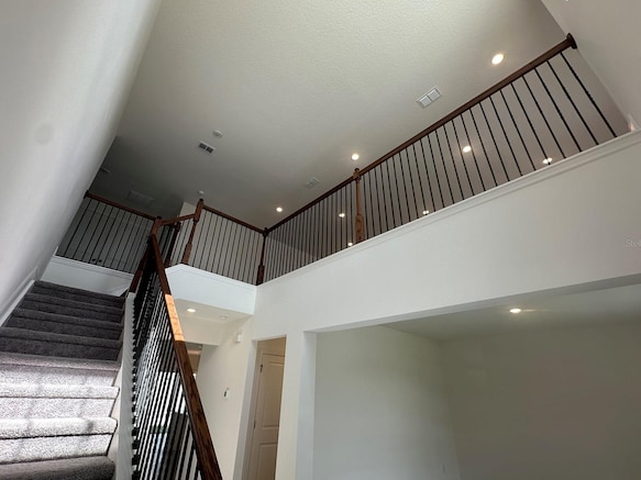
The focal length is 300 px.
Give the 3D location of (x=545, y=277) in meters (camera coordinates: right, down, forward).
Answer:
(1.38, 0.23, 1.86)

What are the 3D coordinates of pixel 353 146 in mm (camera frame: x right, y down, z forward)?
(492, -1407, 4523)

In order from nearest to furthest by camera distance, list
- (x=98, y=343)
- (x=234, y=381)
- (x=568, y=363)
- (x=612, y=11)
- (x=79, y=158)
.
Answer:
(x=612, y=11) → (x=79, y=158) → (x=98, y=343) → (x=234, y=381) → (x=568, y=363)

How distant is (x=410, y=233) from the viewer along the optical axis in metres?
2.69

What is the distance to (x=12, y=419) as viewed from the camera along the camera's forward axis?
1.75 metres

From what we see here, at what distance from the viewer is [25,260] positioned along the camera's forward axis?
219cm

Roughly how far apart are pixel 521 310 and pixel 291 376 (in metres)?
3.37

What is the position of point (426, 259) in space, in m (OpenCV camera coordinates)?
(0.87, 0.16, 2.49)

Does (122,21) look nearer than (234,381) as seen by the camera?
Yes

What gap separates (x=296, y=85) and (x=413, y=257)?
8.25ft

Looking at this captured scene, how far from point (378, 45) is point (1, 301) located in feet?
12.8

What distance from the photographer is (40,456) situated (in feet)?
5.39

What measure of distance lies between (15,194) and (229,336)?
3.98m

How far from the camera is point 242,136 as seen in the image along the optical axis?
4.35m

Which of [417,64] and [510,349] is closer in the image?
[417,64]

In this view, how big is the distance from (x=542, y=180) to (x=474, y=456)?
18.4ft

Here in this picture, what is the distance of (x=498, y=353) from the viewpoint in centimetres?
565

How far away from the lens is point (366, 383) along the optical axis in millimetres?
4450

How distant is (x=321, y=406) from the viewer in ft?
12.6

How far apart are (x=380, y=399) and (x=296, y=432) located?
2.10 metres

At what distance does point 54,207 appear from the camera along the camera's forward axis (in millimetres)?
2186

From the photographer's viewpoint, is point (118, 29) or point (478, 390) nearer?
point (118, 29)

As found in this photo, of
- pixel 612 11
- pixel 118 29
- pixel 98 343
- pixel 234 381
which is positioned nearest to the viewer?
pixel 612 11
